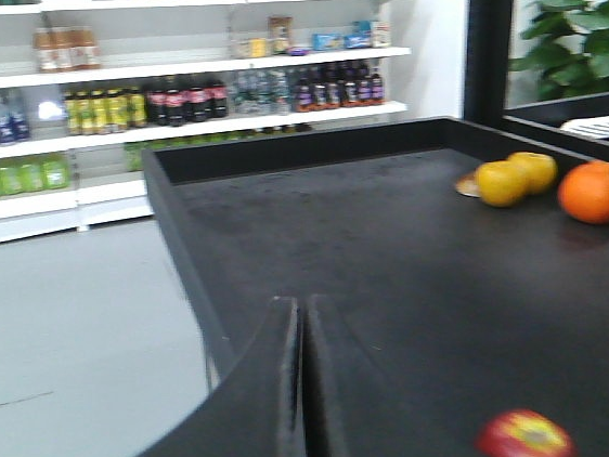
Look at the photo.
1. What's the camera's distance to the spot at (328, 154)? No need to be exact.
117 centimetres or so.
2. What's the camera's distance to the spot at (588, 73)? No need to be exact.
231 centimetres or so.
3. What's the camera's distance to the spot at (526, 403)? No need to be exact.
49 centimetres or so.
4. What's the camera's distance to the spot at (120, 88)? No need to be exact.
256 centimetres or so.
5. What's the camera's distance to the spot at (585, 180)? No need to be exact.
83 centimetres or so.
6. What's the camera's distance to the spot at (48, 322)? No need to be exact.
181 centimetres or so.
